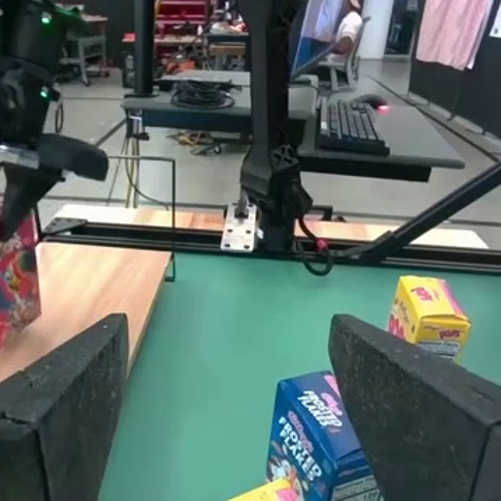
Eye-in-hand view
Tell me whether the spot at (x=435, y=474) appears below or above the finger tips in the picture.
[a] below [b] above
a

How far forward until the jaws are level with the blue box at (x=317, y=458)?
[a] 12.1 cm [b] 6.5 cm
a

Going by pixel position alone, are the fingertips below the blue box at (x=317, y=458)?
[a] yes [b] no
b

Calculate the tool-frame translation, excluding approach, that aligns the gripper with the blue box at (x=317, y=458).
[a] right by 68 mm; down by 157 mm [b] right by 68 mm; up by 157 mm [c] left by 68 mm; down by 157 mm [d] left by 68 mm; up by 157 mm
a

